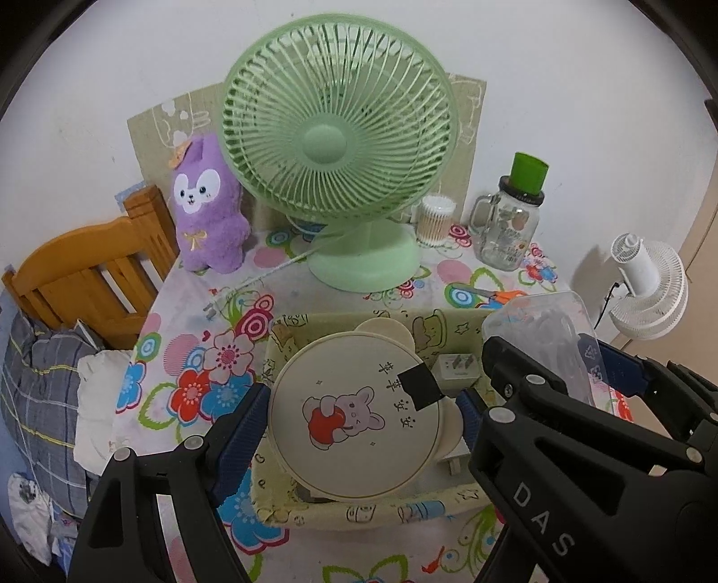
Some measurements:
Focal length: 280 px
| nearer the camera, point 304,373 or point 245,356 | Point 304,373. |
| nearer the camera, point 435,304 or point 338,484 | Point 338,484. |
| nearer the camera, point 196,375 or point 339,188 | Point 339,188. |
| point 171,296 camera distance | 37.2 cm. |
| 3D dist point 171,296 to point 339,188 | 33.8 cm. |
